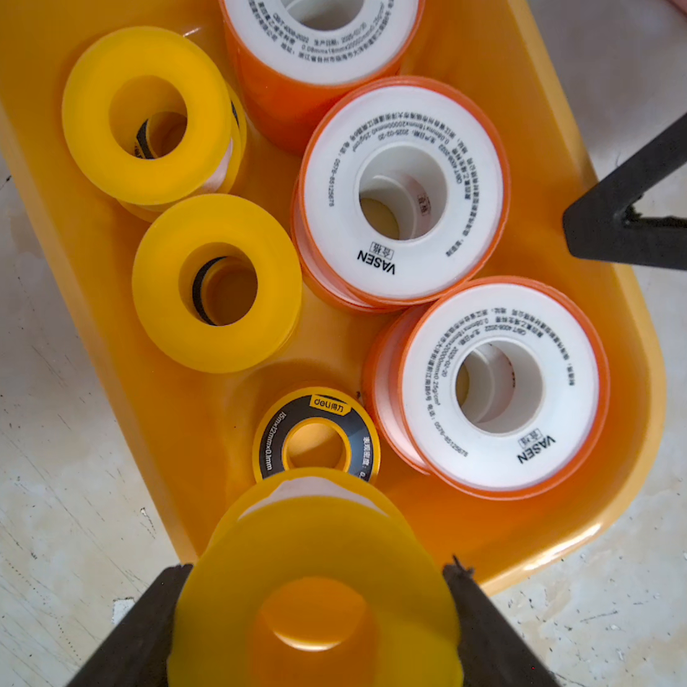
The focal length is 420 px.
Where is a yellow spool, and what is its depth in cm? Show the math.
Position in the image: (214, 225)
Edge pixels: (132, 284), (301, 284)
Apparent size = 301 - 132 = 169 px
Real size ≈ 5.7 cm
Depth = focal length × real size / apparent size = 420 × 5.7 / 169 = 14.2 cm
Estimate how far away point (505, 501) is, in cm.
13.8
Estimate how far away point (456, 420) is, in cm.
14.1
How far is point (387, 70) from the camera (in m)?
0.138
